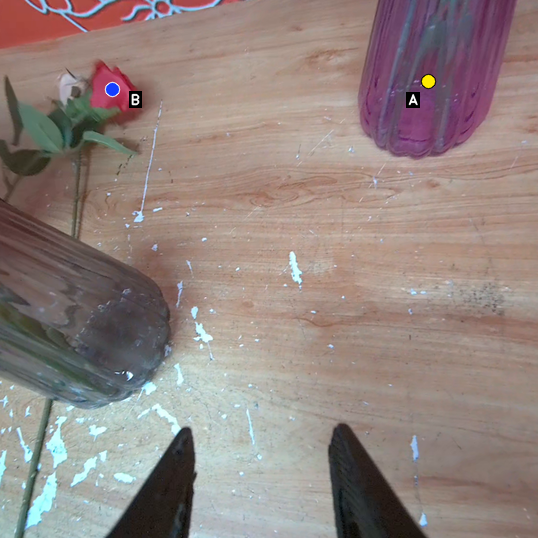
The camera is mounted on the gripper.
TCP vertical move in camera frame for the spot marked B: up
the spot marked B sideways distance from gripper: left by 0.173 m
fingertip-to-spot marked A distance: 0.252 m
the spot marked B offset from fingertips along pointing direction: 0.358 m
